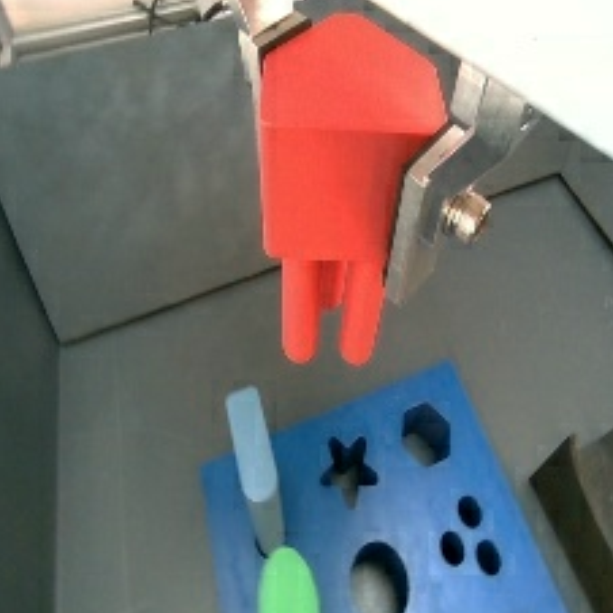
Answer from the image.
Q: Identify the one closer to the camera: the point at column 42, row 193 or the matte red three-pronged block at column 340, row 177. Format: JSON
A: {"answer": "matte red three-pronged block at column 340, row 177"}
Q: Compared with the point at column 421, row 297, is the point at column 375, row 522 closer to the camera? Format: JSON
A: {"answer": true}
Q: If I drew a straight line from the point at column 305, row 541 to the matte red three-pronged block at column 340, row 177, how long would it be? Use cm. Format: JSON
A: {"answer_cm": 25.4}
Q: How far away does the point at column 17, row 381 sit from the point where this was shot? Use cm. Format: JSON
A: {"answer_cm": 37.7}
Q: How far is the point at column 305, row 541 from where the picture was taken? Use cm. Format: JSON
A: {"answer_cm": 31.9}
